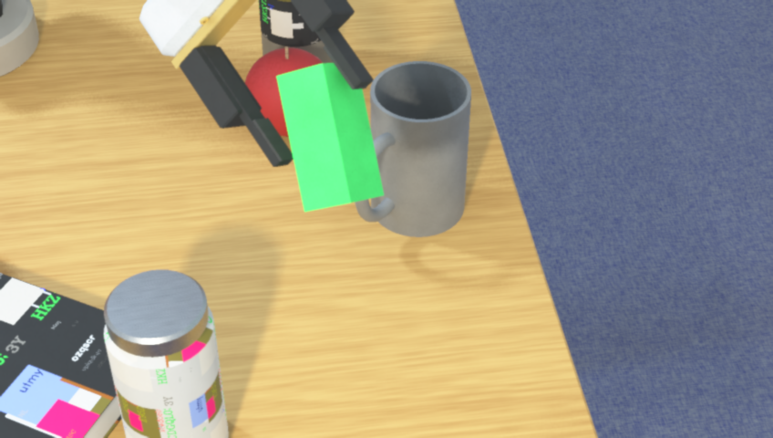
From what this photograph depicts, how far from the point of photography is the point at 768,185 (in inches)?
90.57

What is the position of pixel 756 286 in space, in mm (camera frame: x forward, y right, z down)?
(2113, 619, 112)

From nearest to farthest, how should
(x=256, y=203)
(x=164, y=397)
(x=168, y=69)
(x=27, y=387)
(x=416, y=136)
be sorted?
(x=164, y=397) → (x=27, y=387) → (x=416, y=136) → (x=256, y=203) → (x=168, y=69)

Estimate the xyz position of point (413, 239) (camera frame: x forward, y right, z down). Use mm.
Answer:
(929, 20, 15)

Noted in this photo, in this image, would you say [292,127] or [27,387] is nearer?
[292,127]

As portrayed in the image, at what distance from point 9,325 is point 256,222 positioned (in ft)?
0.653

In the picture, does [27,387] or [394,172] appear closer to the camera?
[27,387]

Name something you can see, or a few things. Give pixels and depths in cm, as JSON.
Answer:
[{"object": "jar", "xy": [165, 357], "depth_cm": 69.7}, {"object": "block", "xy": [329, 138], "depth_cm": 61.4}]

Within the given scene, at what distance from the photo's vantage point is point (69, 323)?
0.833 meters

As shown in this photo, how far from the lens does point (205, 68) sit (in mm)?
655

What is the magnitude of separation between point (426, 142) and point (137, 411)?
0.276m

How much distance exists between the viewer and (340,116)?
2.023 feet

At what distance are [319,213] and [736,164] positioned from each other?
156.3 cm

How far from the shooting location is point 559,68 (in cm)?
256.2

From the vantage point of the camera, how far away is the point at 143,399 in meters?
0.716

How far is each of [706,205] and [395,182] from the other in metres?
1.473

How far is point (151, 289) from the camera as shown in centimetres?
71.3

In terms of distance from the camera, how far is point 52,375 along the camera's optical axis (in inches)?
31.51
